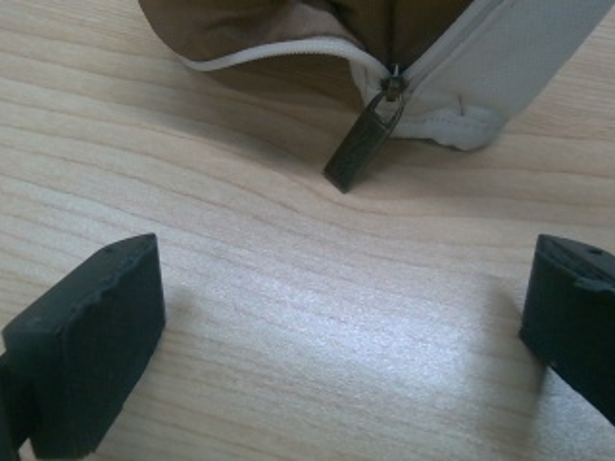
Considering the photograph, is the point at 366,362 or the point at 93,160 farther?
the point at 93,160

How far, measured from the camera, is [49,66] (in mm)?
141

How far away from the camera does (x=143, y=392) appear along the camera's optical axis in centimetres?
9.6

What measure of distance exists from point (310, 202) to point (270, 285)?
0.026m

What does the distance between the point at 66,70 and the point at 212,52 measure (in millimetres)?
65

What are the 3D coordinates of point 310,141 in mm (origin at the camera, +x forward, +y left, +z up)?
(127, -1, 27)

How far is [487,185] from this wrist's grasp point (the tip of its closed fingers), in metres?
0.047

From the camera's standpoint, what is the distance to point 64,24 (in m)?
0.152

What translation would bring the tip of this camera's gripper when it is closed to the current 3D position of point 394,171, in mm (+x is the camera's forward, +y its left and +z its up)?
(9, -17, 23)

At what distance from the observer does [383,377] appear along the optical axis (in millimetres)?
97

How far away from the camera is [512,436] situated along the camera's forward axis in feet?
0.301

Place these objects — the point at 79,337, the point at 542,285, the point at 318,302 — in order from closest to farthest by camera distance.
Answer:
1. the point at 79,337
2. the point at 542,285
3. the point at 318,302

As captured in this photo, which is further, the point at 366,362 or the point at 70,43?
the point at 70,43

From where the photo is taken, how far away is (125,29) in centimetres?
15.0

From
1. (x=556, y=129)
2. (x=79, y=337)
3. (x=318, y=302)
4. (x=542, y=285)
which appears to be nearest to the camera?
(x=79, y=337)

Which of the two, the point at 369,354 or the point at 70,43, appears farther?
the point at 70,43

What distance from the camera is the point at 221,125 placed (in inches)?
5.10

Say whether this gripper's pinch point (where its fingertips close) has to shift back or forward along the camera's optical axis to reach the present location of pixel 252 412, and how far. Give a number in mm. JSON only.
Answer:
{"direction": "back", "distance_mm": 18}

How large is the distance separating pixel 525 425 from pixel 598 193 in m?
0.069

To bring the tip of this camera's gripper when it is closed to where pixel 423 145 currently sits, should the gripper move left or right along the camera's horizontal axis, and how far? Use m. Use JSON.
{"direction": "right", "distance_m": 0.026}

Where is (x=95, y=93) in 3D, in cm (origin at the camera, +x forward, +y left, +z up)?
(13.6, 7.0, 4.5)

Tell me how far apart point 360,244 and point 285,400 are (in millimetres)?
43

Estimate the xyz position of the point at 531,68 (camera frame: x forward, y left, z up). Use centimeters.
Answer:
(9.5, -5.1, 3.7)

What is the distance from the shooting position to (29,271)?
0.357 ft

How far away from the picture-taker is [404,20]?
0.306ft

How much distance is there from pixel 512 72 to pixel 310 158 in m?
0.056

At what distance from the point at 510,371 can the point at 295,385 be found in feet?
0.166
